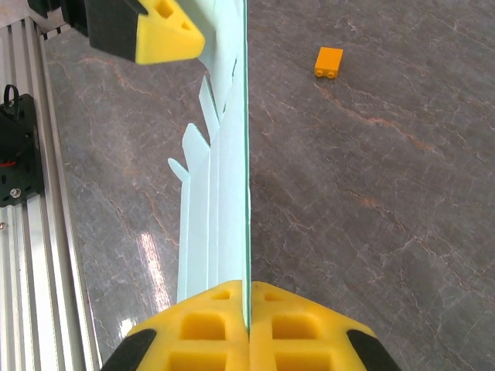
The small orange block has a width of 3.2 cm.
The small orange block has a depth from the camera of 42.2 cm.
